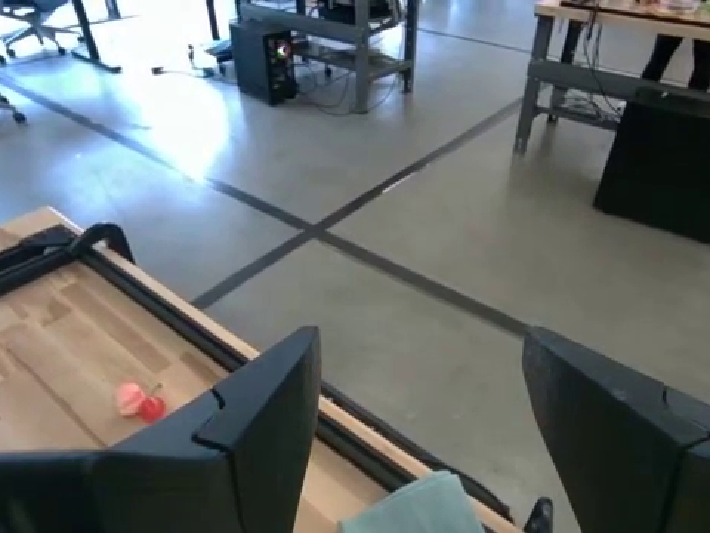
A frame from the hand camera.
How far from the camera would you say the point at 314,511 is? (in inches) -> Somewhere near 17.3 inches.
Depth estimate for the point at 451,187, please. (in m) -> Close to 2.563 meters.
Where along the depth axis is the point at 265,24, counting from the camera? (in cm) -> The point at 265,24 sits about 338.9 centimeters away.
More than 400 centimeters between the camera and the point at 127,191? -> no
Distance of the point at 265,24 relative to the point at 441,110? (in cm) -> 136.4 centimeters or so.
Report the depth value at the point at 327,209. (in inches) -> It's roughly 95.1 inches from the lens.
